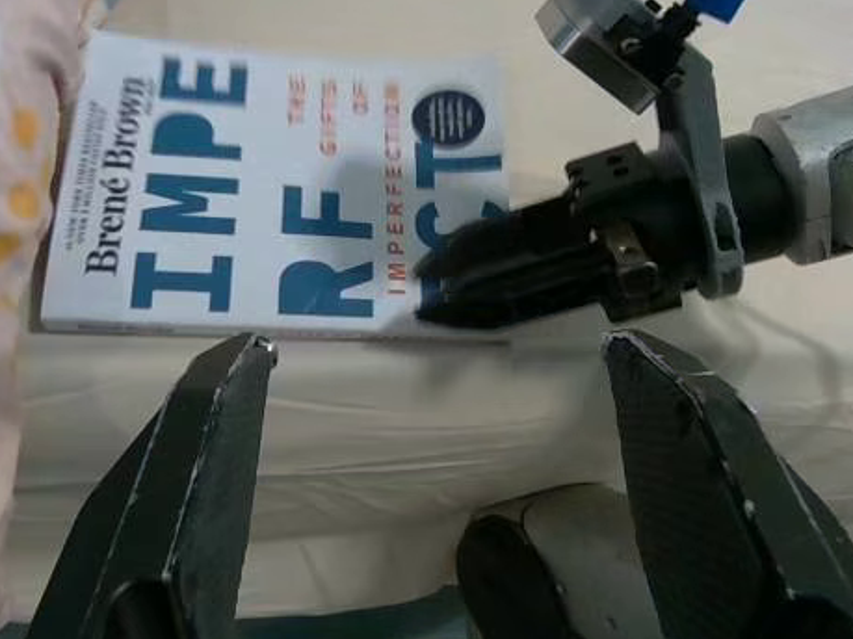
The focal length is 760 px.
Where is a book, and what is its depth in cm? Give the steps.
Location: (246, 188)
Edges: (63, 180), (500, 209)
Apparent size = sqrt((500 - 63)**2 + (209 - 180)**2) = 438 px
Actual size ~ 18.8 cm
Depth = focal length * actual size / apparent size = 760 * 18.8 / 438 = 32.6 cm
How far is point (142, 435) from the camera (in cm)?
8.3
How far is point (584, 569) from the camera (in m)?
0.37
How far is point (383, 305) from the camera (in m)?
0.31
